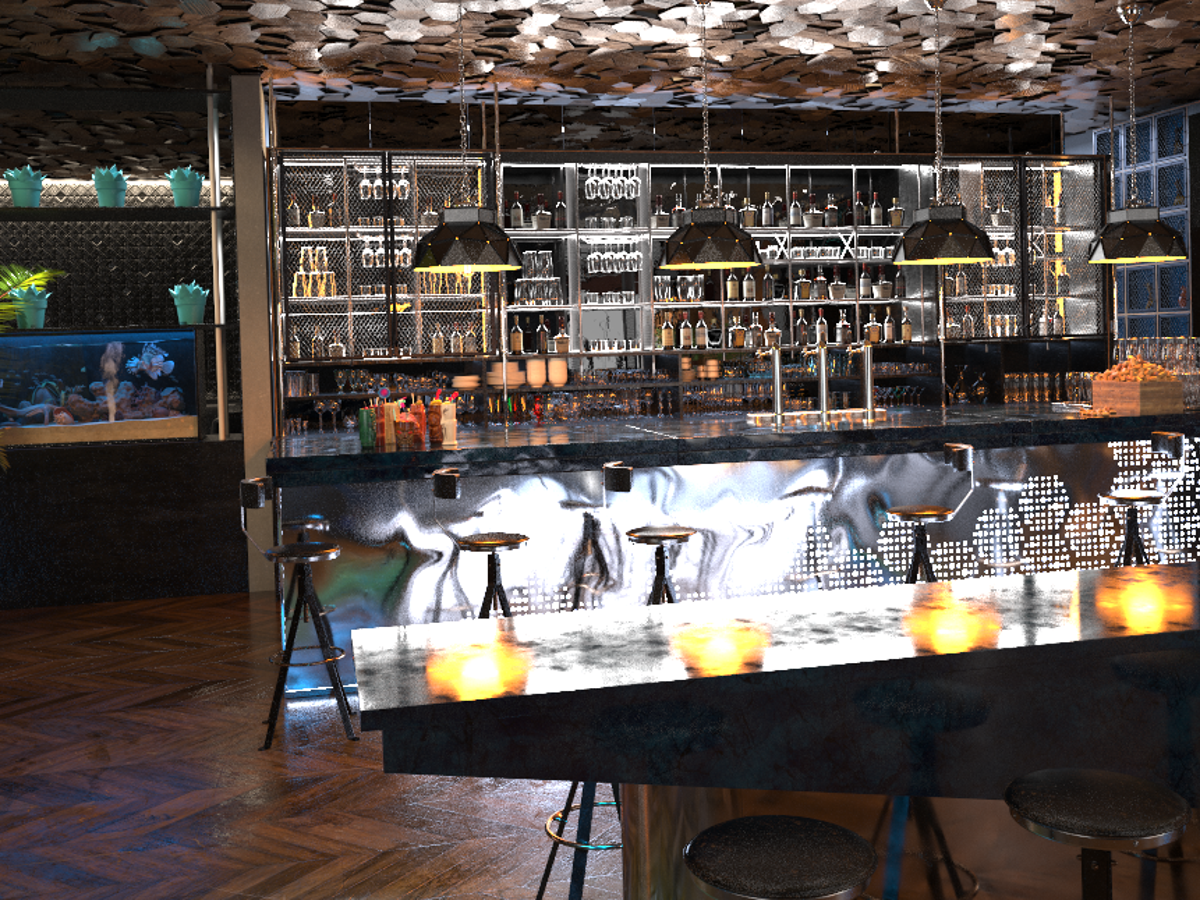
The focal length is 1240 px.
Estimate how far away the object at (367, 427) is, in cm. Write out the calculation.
Edges: (366, 406), (368, 449)
True span ≈ 21.5 cm
Apparent span = sqrt((368 - 366)^2 + (449 - 406)^2) = 43 px
Depth = focal length * true span / apparent span = 1240 * 21.5 / 43 = 620.0 cm
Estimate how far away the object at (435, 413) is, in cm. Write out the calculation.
Edges: (437, 388), (439, 444)
True span ≈ 28.8 cm
Apparent span = sqrt((439 - 437)^2 + (444 - 388)^2) = 56 px
Depth = focal length * true span / apparent span = 1240 * 28.8 / 56 = 637.7 cm
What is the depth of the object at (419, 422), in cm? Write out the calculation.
Edges: (418, 400), (425, 445)
True span ≈ 23.9 cm
Apparent span = sqrt((425 - 418)^2 + (445 - 400)^2) = 46 px
Depth = focal length * true span / apparent span = 1240 * 23.9 / 46 = 644.3 cm
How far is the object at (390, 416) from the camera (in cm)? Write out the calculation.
Edges: (397, 400), (386, 450)
True span ≈ 26.8 cm
Apparent span = sqrt((397 - 386)^2 + (450 - 400)^2) = 51 px
Depth = focal length * true span / apparent span = 1240 * 26.8 / 51 = 651.6 cm
